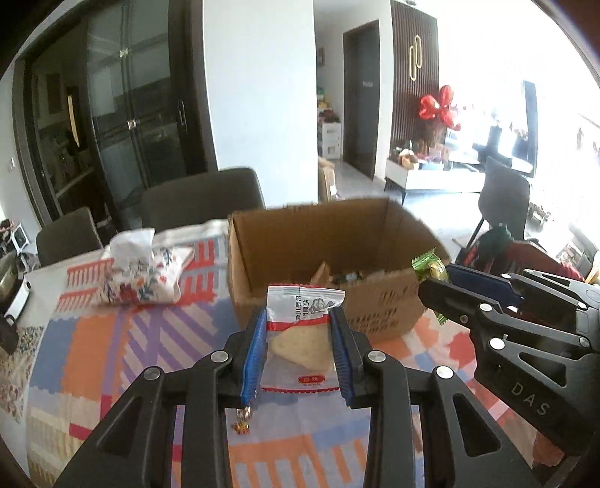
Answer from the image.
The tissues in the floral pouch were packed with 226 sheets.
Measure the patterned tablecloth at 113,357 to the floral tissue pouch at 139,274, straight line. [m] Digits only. 0.157
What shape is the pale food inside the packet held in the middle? It looks round.
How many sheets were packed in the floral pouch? 226 sheets
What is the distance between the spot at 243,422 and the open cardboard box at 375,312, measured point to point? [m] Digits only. 0.196
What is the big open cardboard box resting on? a table with a colourful cloth
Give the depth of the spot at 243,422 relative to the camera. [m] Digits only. 0.208
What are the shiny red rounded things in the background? red balloons
